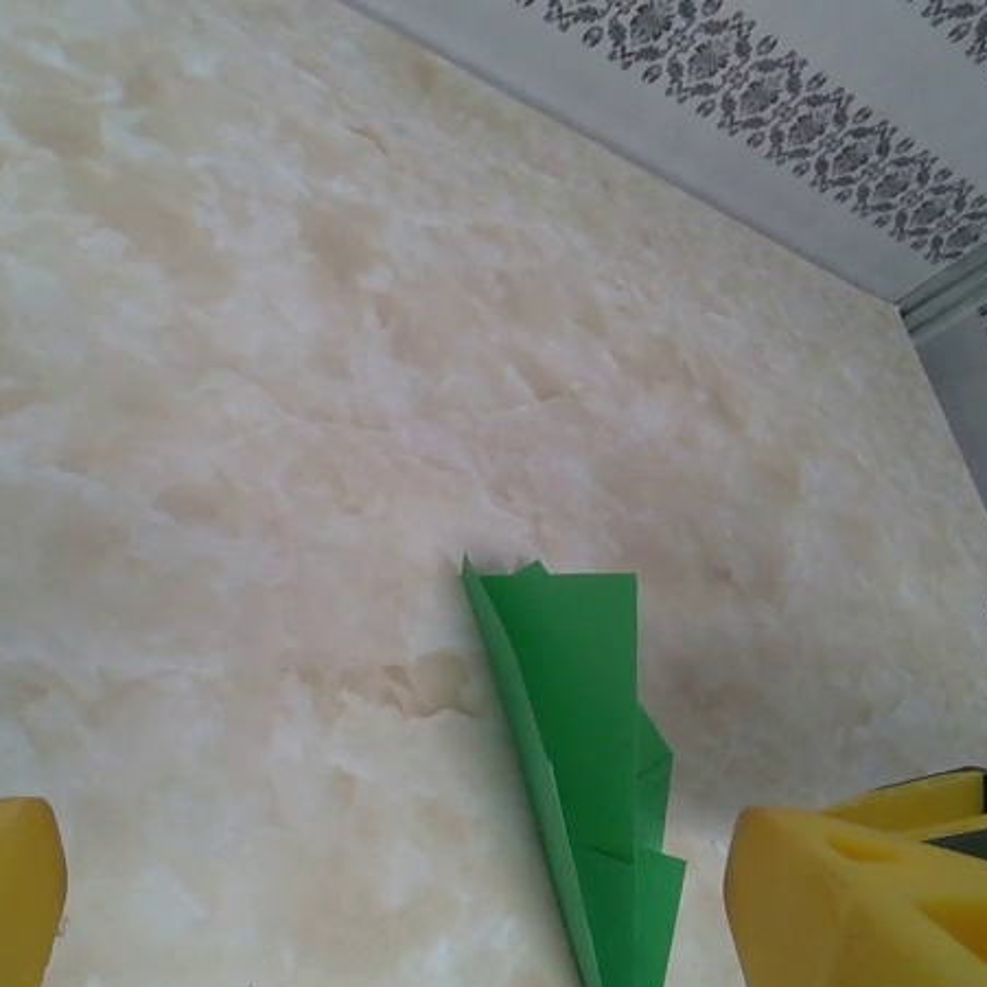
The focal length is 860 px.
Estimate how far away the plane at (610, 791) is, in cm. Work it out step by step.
Real span ≈ 15.6 cm
Endpoints: (546, 569), (664, 974)
Span in the image = √((664 - 546)² + (974 - 569)²) = 422 px
Depth = focal length · real span / span in the image = 860 · 15.6 / 422 = 31.8 cm
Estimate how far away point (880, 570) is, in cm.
57.1
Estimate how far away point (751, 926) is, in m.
0.09
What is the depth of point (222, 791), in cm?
27.3
